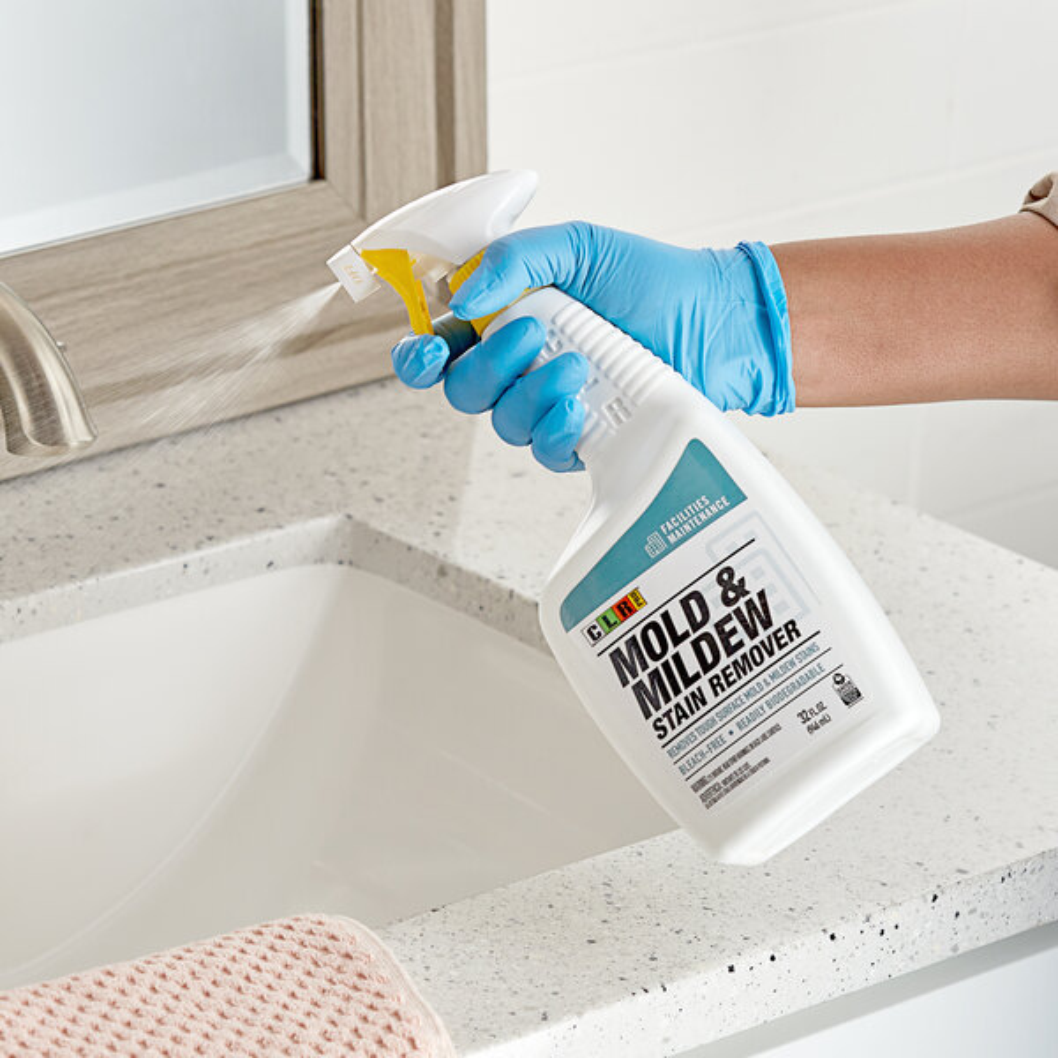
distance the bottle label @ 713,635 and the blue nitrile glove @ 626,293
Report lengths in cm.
About 19.6 cm, straight-line.
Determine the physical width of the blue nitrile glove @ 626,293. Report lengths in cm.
Looks like 9.8 cm.
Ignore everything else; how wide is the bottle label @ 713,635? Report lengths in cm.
About 8.4 cm across.
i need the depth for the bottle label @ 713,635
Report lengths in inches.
It's roughly 38.9 in from the lens.
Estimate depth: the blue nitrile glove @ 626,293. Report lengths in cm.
Somewhere near 112.9 cm.
